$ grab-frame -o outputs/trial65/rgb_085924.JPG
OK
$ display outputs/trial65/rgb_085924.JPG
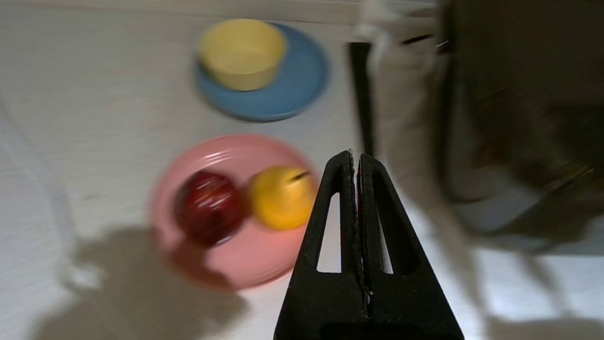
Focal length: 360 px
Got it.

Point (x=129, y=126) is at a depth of 18.2 in.
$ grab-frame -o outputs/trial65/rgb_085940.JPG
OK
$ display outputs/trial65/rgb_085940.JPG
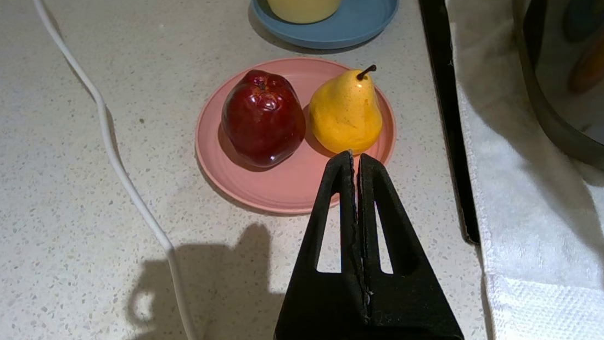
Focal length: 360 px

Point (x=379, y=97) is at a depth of 15.0 in.
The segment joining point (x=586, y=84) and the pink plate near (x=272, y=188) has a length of 10.6 in.
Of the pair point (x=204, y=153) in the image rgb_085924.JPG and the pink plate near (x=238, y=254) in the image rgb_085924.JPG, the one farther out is point (x=204, y=153) in the image rgb_085924.JPG.
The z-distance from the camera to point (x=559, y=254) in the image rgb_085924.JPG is 15.1 in.
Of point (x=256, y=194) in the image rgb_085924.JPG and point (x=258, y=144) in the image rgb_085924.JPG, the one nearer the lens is point (x=256, y=194) in the image rgb_085924.JPG.
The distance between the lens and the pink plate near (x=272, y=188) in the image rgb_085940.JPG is 12.7 in.
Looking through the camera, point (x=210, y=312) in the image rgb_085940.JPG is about 10.6 in away.
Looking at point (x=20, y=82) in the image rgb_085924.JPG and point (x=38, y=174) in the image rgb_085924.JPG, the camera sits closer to point (x=38, y=174) in the image rgb_085924.JPG.
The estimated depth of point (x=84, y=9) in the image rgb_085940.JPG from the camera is 19.2 in.
